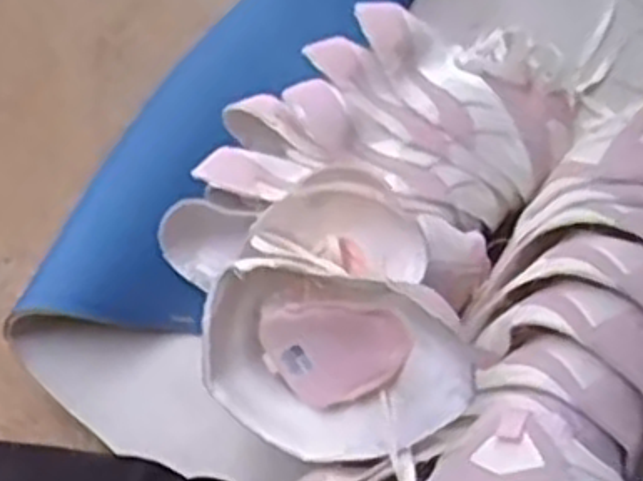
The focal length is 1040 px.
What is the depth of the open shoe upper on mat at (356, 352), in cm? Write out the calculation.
Endpoints: (202, 364), (476, 364)
Physical size ≈ 18.3 cm
Size in pixels = 476 - 202 = 274 px
Depth = focal length · physical size / size in pixels = 1040 · 18.3 / 274 = 69.5 cm
